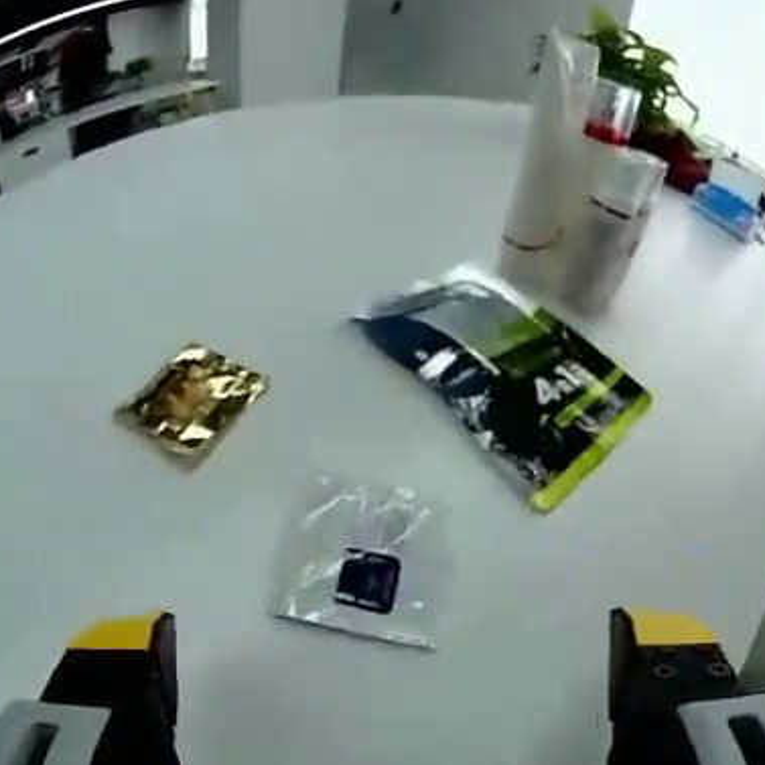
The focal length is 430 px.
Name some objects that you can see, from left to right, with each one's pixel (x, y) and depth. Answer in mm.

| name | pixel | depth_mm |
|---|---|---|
| gold foil packet | [195, 398] | 201 |
| clear plastic bag | [360, 559] | 158 |
| white tube | [550, 177] | 217 |

